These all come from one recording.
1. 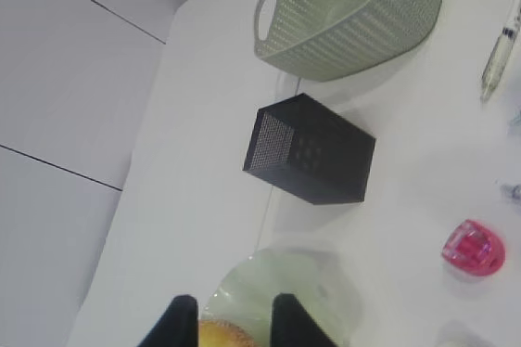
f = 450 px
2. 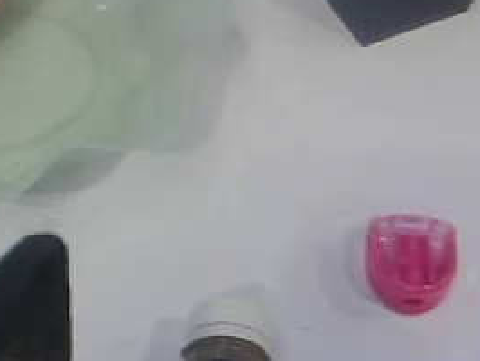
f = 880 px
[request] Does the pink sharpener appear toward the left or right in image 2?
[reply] Right.
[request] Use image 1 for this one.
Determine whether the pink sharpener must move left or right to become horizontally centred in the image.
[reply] Left.
